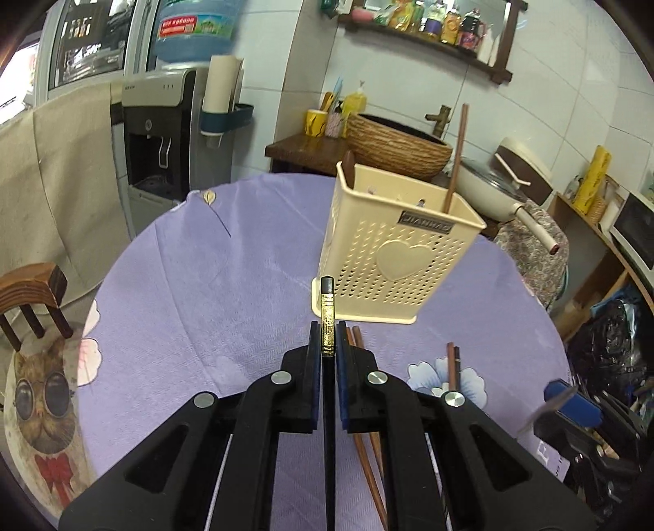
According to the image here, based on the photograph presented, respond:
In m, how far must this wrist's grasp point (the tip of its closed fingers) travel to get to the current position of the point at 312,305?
0.157

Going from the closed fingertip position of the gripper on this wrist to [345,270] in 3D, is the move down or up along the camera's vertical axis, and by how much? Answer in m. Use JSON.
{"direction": "up", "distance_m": 0.029}

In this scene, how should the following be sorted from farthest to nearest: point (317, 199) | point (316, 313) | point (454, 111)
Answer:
1. point (454, 111)
2. point (317, 199)
3. point (316, 313)

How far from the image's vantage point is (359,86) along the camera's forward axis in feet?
2.823

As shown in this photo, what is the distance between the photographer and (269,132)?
0.749 m

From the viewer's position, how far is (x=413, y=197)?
0.250m

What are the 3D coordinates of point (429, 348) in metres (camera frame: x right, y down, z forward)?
(0.123, 0.101, 0.271)

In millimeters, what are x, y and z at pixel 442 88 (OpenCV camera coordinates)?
(492, -749, 795)

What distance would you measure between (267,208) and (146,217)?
65.4 cm

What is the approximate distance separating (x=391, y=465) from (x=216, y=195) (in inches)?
17.94

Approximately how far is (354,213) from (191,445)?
0.574 feet

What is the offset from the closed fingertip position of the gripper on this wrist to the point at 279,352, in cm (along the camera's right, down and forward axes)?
(-4.6, 5.2, 10.2)

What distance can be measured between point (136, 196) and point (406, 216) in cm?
92.5

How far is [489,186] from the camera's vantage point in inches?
23.37

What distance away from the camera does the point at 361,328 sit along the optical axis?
275 millimetres

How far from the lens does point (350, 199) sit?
0.590ft

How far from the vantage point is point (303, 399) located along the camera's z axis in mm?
74

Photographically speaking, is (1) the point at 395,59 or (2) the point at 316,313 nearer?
(2) the point at 316,313

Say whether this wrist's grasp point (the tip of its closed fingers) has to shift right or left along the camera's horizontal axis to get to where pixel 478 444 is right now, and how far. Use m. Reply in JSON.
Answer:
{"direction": "right", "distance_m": 0.045}

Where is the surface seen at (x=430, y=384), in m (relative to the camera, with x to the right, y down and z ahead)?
(0.112, 0.131, 0.235)

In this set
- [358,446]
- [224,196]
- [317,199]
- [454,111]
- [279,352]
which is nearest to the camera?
[358,446]

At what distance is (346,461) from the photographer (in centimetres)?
16.2

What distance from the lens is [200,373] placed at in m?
0.194

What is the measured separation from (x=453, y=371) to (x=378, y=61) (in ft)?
3.748

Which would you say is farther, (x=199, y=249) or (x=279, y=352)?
(x=199, y=249)

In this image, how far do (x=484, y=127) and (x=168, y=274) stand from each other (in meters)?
1.224

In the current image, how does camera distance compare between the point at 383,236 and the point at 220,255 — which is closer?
the point at 383,236
